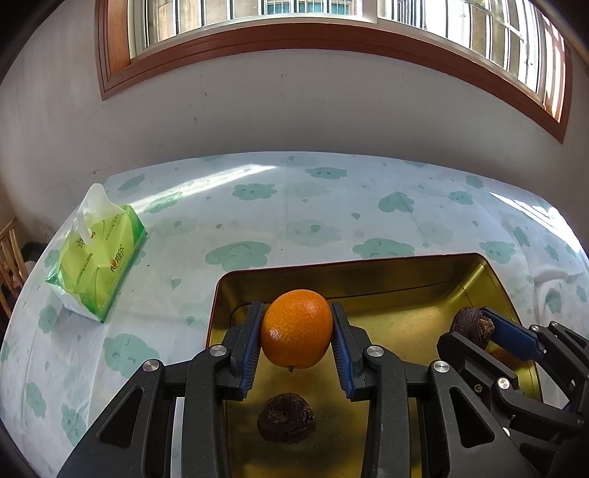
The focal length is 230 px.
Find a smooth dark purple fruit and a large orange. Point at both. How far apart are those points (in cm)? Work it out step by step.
Smooth dark purple fruit: pixel (287, 418), depth ≈ 10.5 cm
Large orange: pixel (297, 324), depth ≈ 9.4 cm
Gap in the image plane ≈ 6.7 cm
Depth gap = 10.5 - 9.4 = 1.1 cm
Straight-line distance = sqrt(gap in the image plane^2 + depth gap^2) = sqrt(6.7^2 + 1.1^2) = 6.8 cm
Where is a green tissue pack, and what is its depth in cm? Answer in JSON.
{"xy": [107, 233], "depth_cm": 18.6}
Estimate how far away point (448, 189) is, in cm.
33.5
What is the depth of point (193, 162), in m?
0.397
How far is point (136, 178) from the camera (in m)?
0.377
